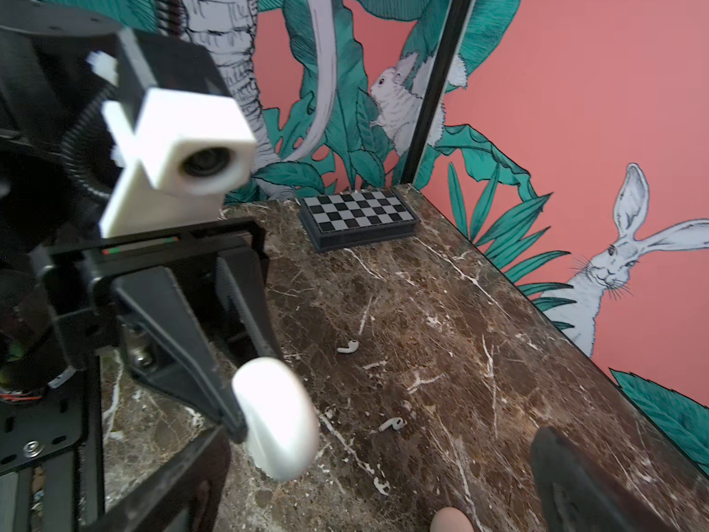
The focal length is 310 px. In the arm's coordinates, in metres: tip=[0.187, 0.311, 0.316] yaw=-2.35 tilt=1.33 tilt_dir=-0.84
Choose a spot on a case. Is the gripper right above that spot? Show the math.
Case: at (276, 419)
Where the gripper would land: below the picture
Error right in the picture ≈ -0.033 m
Error up in the picture ≈ 0.018 m
Picture right, in the arm's axes = (cos(yaw), sin(yaw)) = (cos(-2.35), sin(-2.35)) = (-0.703, -0.711)
Picture up, in the arm's axes = (-sin(yaw), cos(yaw)) = (0.711, -0.703)
Move = error right × picture right + error up × picture up = -0.033 × (-0.703, -0.711) + 0.018 × (0.711, -0.703) = (0.036, 0.011) m
New position = tip + move = (0.187, 0.311) + (0.036, 0.011) = (0.223, 0.322) m
Length of the move = √(0.036² + 0.011²) = 0.038 m
Lined up (within 0.02 m)? 0.038 ≥ 0.02, so no
